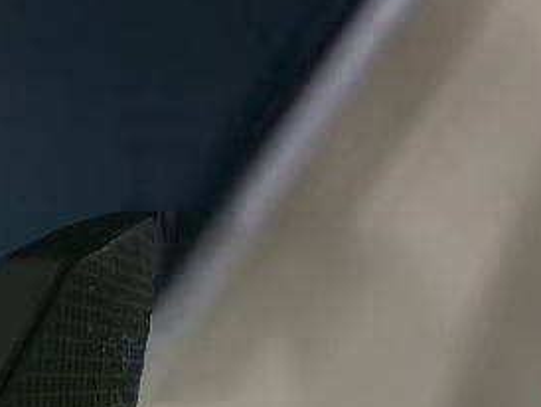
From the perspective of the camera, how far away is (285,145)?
0.389ft

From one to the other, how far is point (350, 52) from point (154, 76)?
3.0cm

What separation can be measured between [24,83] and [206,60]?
0.025 meters

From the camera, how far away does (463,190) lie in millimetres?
133

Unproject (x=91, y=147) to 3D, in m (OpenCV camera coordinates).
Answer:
(-0.025, -0.008, 0.112)

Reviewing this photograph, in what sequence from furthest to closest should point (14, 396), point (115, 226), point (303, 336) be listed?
point (303, 336)
point (115, 226)
point (14, 396)

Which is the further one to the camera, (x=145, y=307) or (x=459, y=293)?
(x=459, y=293)

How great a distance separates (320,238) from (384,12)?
0.038 m

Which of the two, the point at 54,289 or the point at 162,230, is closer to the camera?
the point at 54,289

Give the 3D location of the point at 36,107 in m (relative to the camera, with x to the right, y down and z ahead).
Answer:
(-0.032, -0.014, 0.113)

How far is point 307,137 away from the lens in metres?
0.122

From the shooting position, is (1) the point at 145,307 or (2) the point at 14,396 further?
(1) the point at 145,307

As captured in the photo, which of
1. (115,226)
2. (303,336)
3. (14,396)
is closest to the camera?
(14,396)

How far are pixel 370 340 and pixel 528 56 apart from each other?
57mm

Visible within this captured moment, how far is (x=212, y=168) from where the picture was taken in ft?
0.374

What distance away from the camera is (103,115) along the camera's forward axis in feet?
0.369

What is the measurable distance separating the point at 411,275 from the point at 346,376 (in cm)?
2.0

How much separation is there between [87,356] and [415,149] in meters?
0.073

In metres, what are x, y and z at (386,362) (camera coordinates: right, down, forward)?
(0.020, 0.027, 0.131)

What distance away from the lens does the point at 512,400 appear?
12.8cm

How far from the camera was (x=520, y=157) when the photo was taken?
0.133 meters

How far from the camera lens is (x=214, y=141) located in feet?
0.374

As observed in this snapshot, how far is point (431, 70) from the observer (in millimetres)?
133
